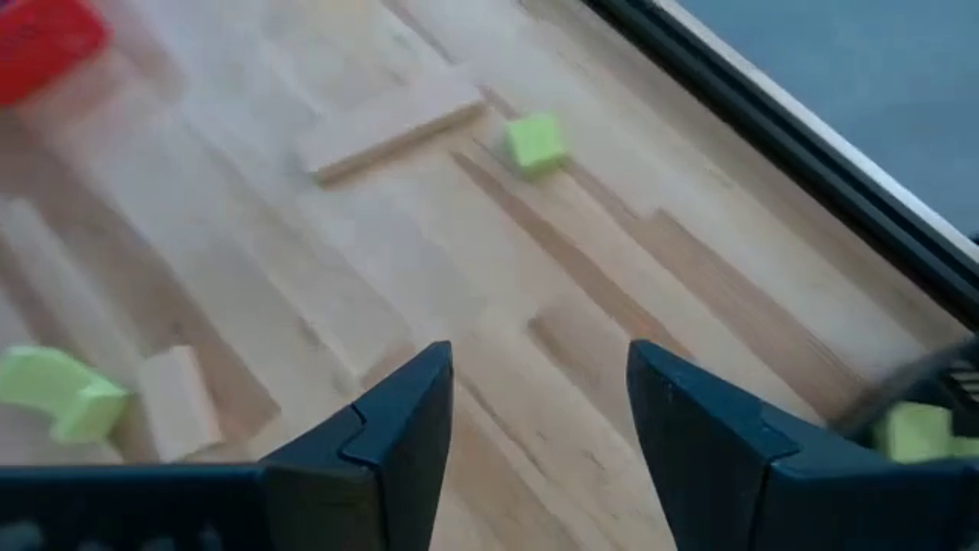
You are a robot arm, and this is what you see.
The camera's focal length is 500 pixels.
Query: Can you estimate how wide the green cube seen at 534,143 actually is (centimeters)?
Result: 3.3 centimeters
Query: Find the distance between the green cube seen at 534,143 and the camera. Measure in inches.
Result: 11.9 inches
